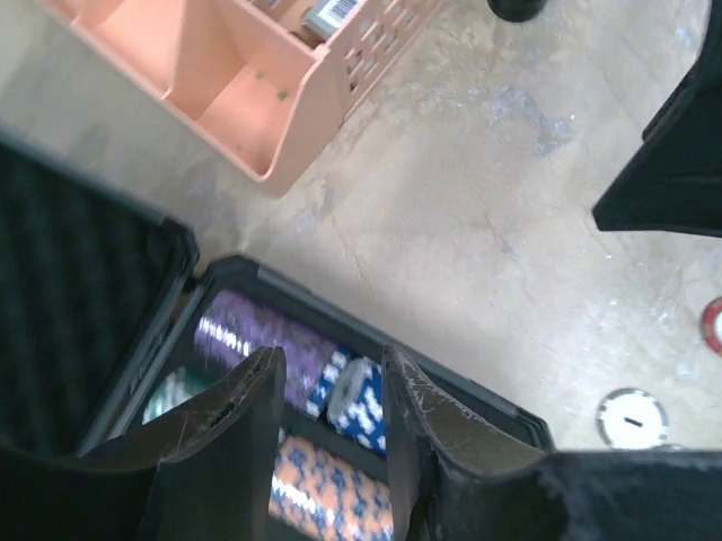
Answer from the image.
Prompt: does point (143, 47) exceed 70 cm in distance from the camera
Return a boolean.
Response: false

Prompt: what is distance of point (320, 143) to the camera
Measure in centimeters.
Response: 31.4

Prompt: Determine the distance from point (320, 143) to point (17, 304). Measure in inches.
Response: 7.6

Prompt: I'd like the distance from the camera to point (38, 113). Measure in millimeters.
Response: 337

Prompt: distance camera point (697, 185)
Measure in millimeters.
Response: 184

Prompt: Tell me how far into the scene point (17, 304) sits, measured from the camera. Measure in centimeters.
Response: 24.3

